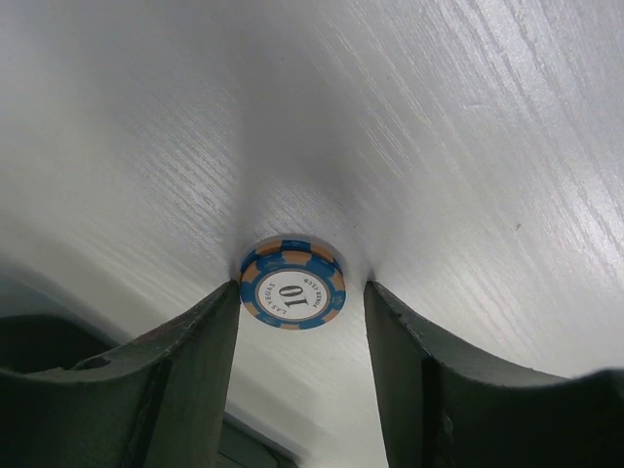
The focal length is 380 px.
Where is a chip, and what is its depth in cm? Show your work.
Position in the image: (291, 278)
Edges: (241, 284), (344, 284)
Apparent span = 344 - 241 = 103 px
True span ≈ 3.7 cm
Distance = focal length * true span / apparent span = 380 * 3.7 / 103 = 13.7 cm
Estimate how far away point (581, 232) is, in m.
0.128
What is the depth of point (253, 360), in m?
0.176
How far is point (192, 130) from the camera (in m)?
0.109
